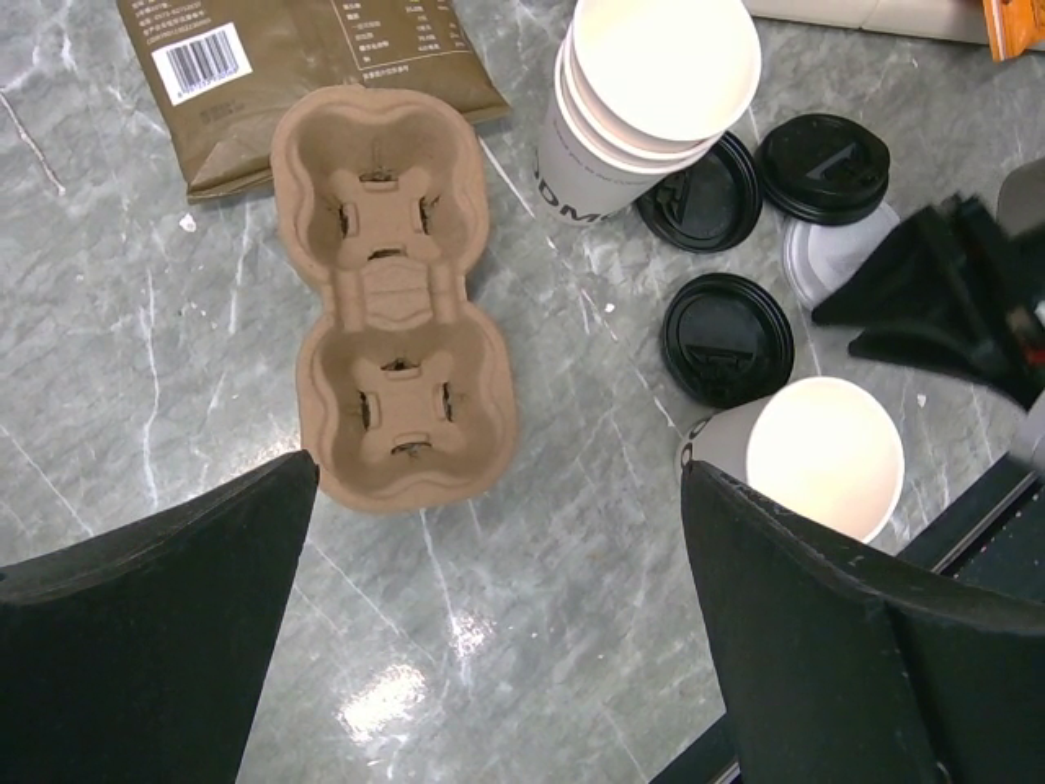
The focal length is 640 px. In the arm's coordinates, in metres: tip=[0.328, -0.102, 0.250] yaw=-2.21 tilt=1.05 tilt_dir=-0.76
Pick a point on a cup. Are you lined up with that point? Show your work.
Cup: at (818, 448)
Going straight down, the gripper lands at: (440, 483)
Gap right in the image ≈ 0.189 m
Gap up in the image ≈ 0.019 m
Image right, in the arm's axes = (cos(yaw), sin(yaw)) = (cos(-2.21), sin(-2.21)) = (-0.597, -0.803)
Image up, in the arm's axes = (-sin(yaw), cos(yaw)) = (0.803, -0.597)
Move = gap right * image right + gap up * image up = 0.189 * (-0.597, -0.803) + 0.019 * (0.803, -0.597) = (-0.098, -0.163) m
New position = tip + move = (0.328, -0.102) + (-0.098, -0.163) = (0.230, -0.265) m
Length of the move = sqrt((-0.098)^2 + (-0.163)^2) = 0.190 m
Lined up (within 0.02 m)? 0.190 >= 0.02, so no
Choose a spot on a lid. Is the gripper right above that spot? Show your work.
Lid: at (727, 342)
Going straight down, the gripper lands at: (440, 483)
Gap right in the image ≈ 0.191 m
Gap up in the image ≈ 0.096 m
Image right, in the arm's axes = (cos(yaw), sin(yaw)) = (cos(-2.21), sin(-2.21)) = (-0.597, -0.803)
Image up, in the arm's axes = (-sin(yaw), cos(yaw)) = (0.803, -0.597)
Move = gap right * image right + gap up * image up = 0.191 * (-0.597, -0.803) + 0.096 * (0.803, -0.597) = (-0.037, -0.211) m
New position = tip + move = (0.328, -0.102) + (-0.037, -0.211) = (0.291, -0.313) m
Length of the move = sqrt((-0.037)^2 + (-0.211)^2) = 0.214 m
Lined up (within 0.02 m)? 0.214 >= 0.02, so no
